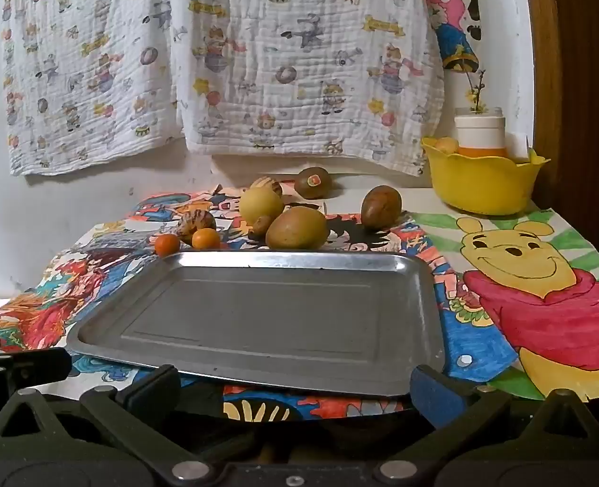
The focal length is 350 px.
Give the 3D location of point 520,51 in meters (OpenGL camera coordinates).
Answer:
(0.417, 0.379, -0.506)

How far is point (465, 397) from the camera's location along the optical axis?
8.3 cm

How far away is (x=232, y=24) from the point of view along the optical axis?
1.756 ft

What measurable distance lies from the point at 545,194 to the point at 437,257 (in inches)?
13.02

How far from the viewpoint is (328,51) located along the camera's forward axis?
55.0cm

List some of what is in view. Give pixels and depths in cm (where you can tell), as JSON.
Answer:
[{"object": "round yellow fruit", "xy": [261, 204], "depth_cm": 48.8}, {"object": "empty metal tray", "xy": [244, 363]}, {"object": "brown fruit", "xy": [381, 207], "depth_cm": 45.7}, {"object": "yellow bowl", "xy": [481, 181], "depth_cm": 45.2}, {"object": "sticker", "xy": [312, 182], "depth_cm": 60.1}, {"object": "big yellow-brown mango", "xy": [297, 228], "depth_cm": 39.3}]

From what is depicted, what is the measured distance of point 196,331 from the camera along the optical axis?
0.284 metres

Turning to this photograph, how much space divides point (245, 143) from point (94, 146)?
351 mm

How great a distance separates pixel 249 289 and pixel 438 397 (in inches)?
10.39

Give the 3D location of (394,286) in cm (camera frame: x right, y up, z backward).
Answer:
(8.9, -3.9, -32.1)

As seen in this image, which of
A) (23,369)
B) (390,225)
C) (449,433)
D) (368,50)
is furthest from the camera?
(368,50)

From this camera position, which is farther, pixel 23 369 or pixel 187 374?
pixel 187 374

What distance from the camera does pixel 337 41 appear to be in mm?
540

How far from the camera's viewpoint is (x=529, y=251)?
0.384 meters

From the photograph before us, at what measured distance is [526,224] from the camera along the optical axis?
1.483ft

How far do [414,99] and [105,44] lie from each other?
0.612m

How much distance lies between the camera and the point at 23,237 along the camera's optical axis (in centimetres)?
77.2

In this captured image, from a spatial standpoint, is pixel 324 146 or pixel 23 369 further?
pixel 324 146
